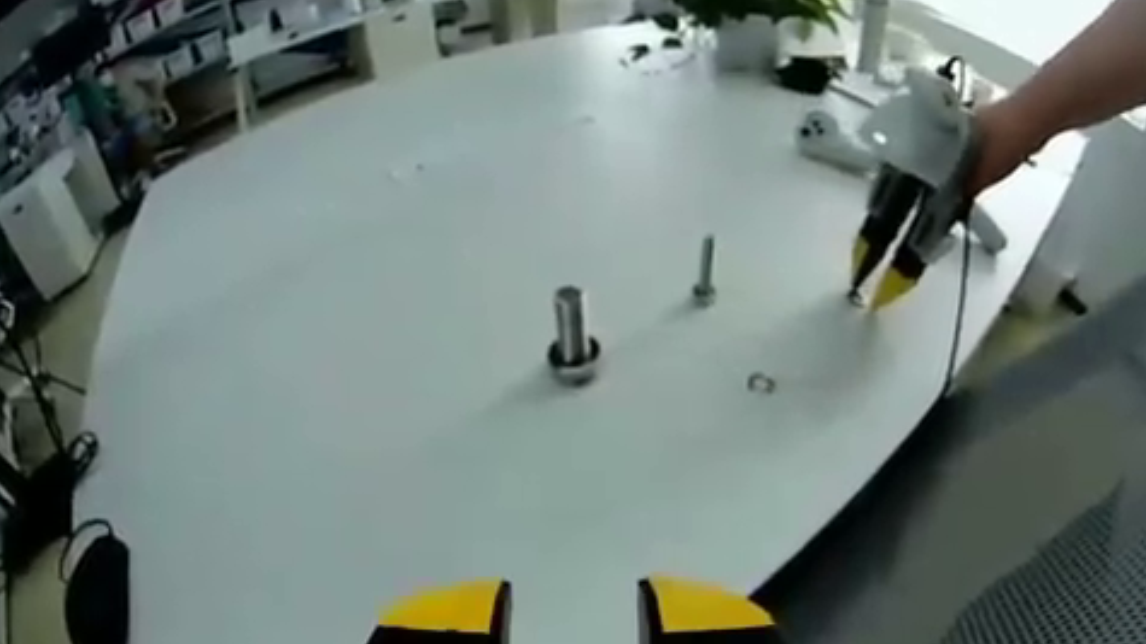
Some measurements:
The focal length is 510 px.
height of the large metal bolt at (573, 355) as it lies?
6.7 centimeters
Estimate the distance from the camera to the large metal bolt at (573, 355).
33.8 centimeters
